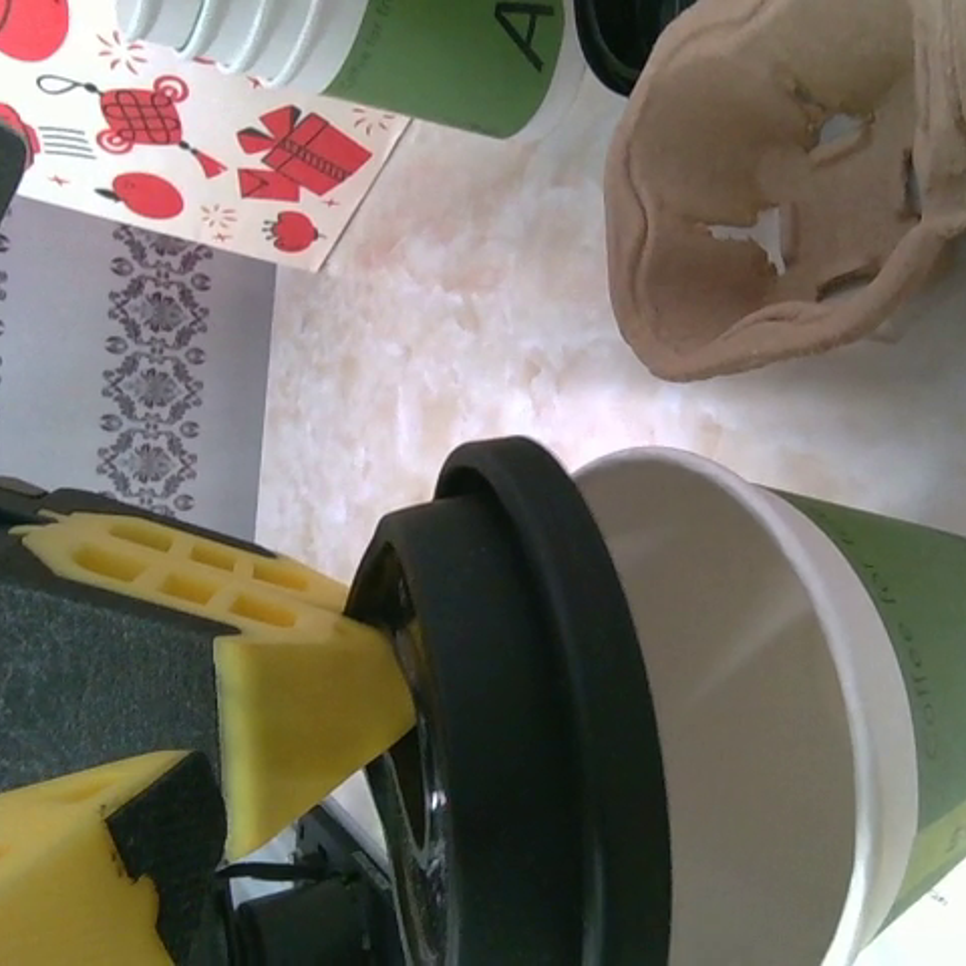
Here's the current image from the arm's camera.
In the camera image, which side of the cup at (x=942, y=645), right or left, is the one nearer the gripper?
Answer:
left
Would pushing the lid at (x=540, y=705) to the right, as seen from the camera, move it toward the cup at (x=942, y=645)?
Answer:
yes
